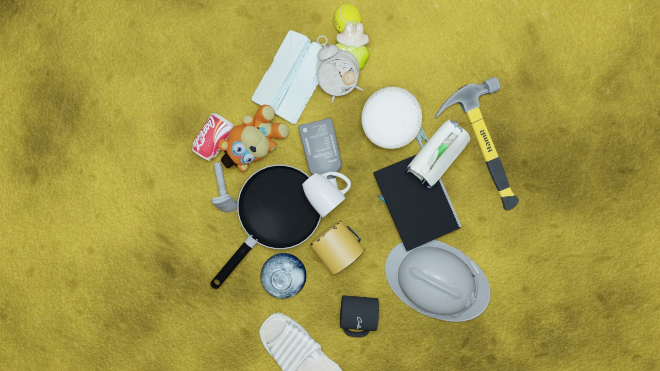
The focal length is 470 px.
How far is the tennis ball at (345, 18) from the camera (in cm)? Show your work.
Edges: (333, 24), (358, 10)
Real span: about 6.8 cm
Span in the image = sqrt((358 - 333)^2 + (24 - 10)^2) = 29 px
Depth = focal length * real span / span in the image = 470 * 6.8 / 29 = 110.2 cm
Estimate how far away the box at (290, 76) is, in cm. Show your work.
Edges: (317, 43), (277, 115)
Real span: about 20.1 cm
Span in the image = sqrt((317 - 277)^2 + (115 - 43)^2) = 82 px
Depth = focal length * real span / span in the image = 470 * 20.1 / 82 = 115.2 cm
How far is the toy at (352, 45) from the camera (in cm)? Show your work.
Edges: (359, 22), (359, 69)
Real span: about 11.1 cm
Span in the image = 69 - 22 = 47 px
Depth = focal length * real span / span in the image = 470 * 11.1 / 47 = 111.0 cm
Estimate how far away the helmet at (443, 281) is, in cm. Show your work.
Edges: (387, 256), (487, 306)
Real span: about 26.5 cm
Span in the image = sqrt((487 - 387)^2 + (306 - 256)^2) = 112 px
Depth = focal length * real span / span in the image = 470 * 26.5 / 112 = 111.2 cm
